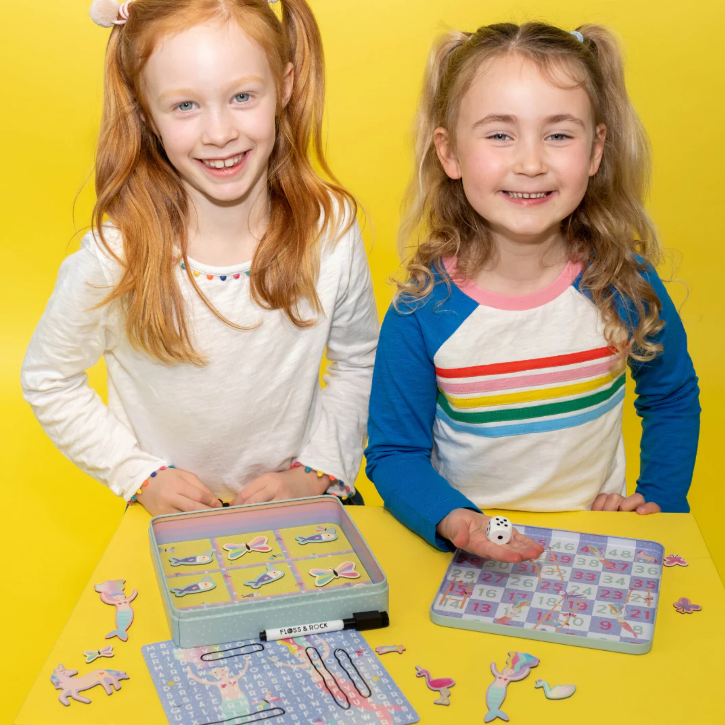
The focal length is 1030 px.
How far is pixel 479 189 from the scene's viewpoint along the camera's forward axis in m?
1.32

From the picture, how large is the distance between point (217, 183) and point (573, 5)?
5.38 ft

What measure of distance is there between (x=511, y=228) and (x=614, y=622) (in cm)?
52

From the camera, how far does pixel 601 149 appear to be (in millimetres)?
1364

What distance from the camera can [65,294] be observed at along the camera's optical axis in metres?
1.36

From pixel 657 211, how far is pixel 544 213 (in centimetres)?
163

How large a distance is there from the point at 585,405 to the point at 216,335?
51 centimetres

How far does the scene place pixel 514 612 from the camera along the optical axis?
40.9 inches

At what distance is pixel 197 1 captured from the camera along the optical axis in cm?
129

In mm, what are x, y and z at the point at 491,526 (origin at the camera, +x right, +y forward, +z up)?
(140, 1110, -177)

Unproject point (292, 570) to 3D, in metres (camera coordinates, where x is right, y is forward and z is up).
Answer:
(-0.07, 1.10, -0.22)

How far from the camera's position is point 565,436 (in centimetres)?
137

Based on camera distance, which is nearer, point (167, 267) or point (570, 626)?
point (570, 626)

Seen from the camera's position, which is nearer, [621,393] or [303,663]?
[303,663]

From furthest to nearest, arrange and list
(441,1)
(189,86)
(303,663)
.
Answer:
(441,1), (189,86), (303,663)

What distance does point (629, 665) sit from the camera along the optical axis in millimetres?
969

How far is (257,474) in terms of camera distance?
5.00 ft

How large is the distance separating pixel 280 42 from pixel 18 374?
1.72 m

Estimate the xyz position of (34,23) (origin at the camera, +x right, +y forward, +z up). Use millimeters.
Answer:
(-878, 2752, 908)

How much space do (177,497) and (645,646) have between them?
25.2 inches

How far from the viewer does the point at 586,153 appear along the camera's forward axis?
1300mm

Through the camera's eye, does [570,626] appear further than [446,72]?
No

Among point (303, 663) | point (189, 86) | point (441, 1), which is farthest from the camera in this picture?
point (441, 1)
